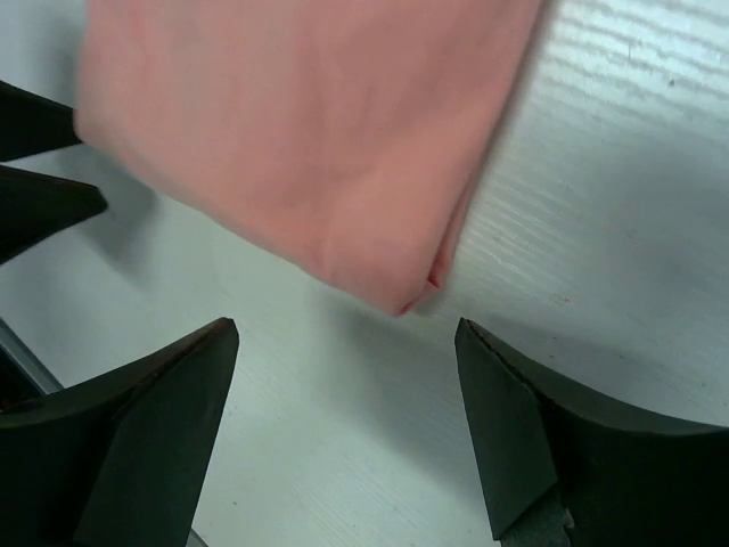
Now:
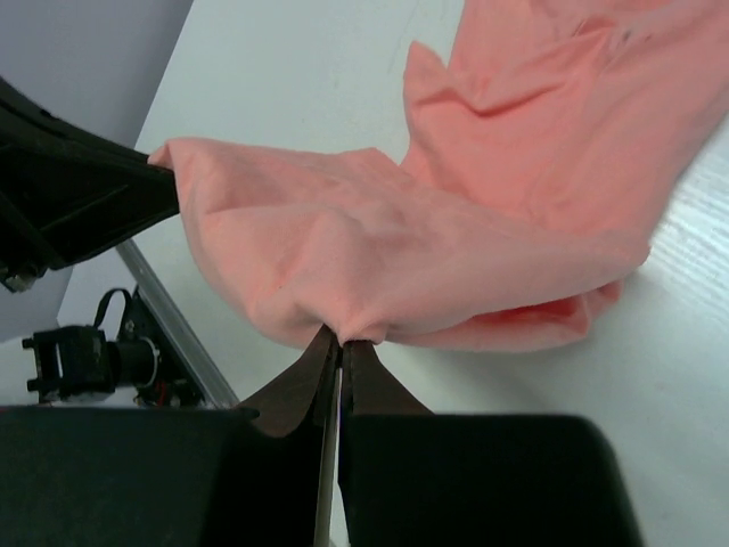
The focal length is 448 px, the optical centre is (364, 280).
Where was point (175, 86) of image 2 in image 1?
out of view
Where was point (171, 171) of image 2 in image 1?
moved
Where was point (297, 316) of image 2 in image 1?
moved
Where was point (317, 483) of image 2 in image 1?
on the gripper
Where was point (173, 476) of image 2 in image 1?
on the gripper
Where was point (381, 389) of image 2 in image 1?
on the gripper
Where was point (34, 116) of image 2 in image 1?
moved
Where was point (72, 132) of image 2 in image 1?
moved
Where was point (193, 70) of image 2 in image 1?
out of view
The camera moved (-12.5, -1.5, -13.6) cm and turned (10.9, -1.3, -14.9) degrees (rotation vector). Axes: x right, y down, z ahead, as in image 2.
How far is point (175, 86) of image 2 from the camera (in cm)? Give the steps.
Same point in image 1: out of view, so can't triangulate
Depth by eye ≈ 62.0 cm
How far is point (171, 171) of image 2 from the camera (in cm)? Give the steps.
Same point in image 1: it moved, so can't triangulate
Depth by eye ≈ 23.2 cm
